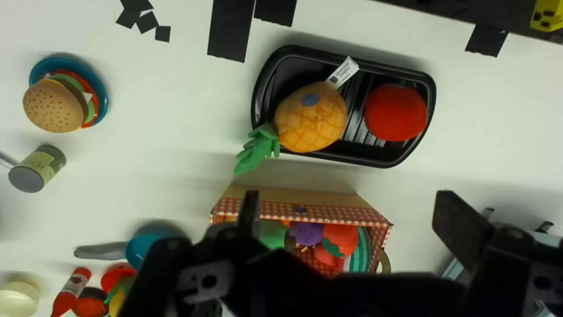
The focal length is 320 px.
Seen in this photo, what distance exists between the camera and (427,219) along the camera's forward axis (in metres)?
0.611

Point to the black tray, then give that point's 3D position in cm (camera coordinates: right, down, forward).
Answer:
(383,163), at (15.6, 0.6, 50.1)

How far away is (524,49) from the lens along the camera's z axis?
0.449 m

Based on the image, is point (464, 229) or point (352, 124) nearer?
point (464, 229)

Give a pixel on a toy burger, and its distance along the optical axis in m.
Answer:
(55, 105), 0.391 m

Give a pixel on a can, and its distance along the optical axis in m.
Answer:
(37, 168), 0.449 m

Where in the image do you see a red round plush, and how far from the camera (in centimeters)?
(395, 113), 41.2 centimeters

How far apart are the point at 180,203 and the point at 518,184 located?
1.968 ft

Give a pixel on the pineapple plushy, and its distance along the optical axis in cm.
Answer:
(312,116), 40.5 cm

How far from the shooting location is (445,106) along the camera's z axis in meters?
0.488

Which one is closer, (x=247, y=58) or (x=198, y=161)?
(x=247, y=58)

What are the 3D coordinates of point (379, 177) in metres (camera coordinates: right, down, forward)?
(0.166, 0.032, 0.555)

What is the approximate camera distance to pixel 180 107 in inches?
18.49

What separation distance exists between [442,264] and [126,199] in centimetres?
63.6

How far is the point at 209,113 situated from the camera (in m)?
0.477

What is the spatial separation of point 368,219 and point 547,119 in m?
0.329

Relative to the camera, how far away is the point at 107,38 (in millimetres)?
416

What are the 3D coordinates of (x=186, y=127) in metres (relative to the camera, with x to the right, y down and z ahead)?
(-0.145, -0.048, 0.487)

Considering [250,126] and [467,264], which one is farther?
[250,126]

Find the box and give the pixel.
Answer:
(325, 213)

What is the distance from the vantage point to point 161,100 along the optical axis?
463 millimetres

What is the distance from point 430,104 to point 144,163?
442mm

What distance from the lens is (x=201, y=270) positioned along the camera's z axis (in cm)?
11.1
